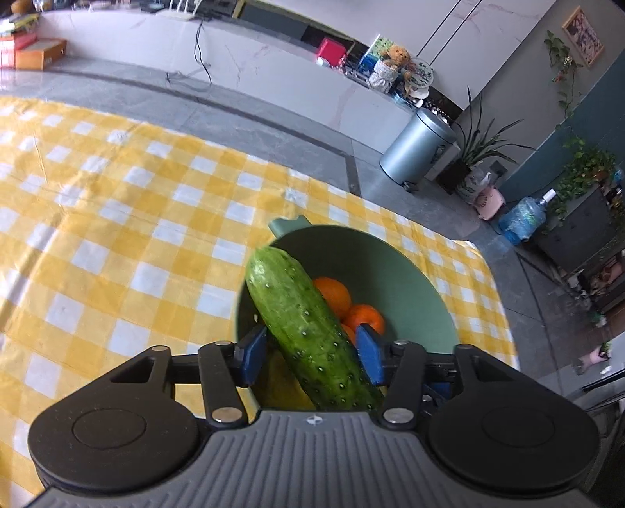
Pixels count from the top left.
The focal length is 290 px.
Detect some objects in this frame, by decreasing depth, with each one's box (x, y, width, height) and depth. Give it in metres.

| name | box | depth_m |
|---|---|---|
| potted plant | [436, 87, 99, 107] | 1.577 |
| framed picture | [357, 34, 36, 43] | 1.371 |
| teddy bear | [368, 44, 42, 49] | 1.313 |
| red box | [316, 38, 30, 29] | 1.270 |
| metal trash can | [380, 108, 76, 77] | 1.264 |
| green bowl | [236, 216, 222, 193] | 0.275 |
| orange fruit | [342, 304, 43, 31] | 0.262 |
| orange fruit | [313, 277, 38, 43] | 0.252 |

